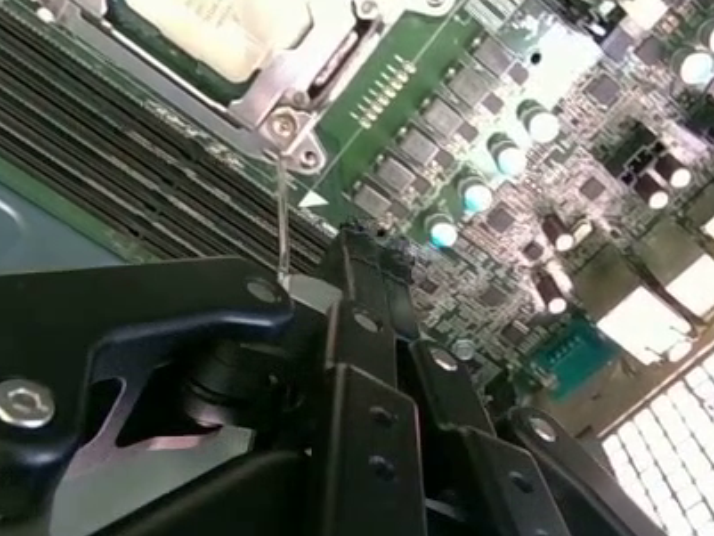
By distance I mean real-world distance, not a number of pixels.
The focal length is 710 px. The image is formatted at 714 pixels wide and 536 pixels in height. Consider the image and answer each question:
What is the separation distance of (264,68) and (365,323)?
9.8cm

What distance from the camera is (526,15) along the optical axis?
0.637 feet

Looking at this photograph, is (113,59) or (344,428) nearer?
(344,428)

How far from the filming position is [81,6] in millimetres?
182

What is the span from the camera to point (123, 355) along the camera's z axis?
8.8 cm

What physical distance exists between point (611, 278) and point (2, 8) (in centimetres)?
18.8

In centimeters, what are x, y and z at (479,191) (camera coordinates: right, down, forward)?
(3.5, -2.2, 20.8)

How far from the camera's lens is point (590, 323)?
23.6 centimetres

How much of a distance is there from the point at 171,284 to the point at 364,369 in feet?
0.101

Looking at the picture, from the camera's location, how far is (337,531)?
68mm

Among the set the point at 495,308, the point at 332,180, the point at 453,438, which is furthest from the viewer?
the point at 495,308

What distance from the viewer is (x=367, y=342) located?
0.371 ft

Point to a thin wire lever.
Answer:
(280,209)

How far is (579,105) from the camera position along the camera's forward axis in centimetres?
20.6

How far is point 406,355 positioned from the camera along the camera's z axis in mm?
123

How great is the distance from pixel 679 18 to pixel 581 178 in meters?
0.048

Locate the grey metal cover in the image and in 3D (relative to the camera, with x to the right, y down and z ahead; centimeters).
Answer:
(348, 48), at (-0.3, -5.8, 19.2)

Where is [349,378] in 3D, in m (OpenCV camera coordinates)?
(-0.001, 0.015, 0.096)

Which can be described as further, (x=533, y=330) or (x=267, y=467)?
(x=533, y=330)
